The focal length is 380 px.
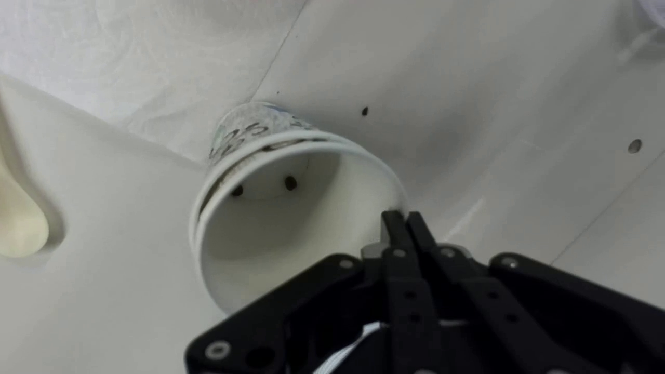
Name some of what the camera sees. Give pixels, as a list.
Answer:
- outer cup (254,124)
- inner cup (291,234)

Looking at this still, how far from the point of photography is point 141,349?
1.017 feet

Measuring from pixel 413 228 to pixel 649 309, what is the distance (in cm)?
7.3

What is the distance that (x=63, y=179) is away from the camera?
245 mm

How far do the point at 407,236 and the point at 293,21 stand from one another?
0.165m

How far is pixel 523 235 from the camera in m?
0.354

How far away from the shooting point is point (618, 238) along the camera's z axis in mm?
384

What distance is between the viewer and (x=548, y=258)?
1.226ft

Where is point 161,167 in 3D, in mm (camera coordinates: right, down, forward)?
(-117, -15, 256)

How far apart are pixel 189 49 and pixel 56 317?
0.221 m

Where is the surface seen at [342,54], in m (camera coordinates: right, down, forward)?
(0.005, -0.090, 0.254)

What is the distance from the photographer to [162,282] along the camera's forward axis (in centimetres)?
29.1

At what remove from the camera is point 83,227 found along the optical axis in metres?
0.260

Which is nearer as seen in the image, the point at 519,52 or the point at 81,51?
the point at 81,51

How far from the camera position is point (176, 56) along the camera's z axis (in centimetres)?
23.1

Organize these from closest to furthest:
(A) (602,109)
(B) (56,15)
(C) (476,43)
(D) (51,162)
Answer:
(B) (56,15) → (D) (51,162) → (C) (476,43) → (A) (602,109)

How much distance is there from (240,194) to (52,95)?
12.3 centimetres

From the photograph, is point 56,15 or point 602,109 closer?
point 56,15
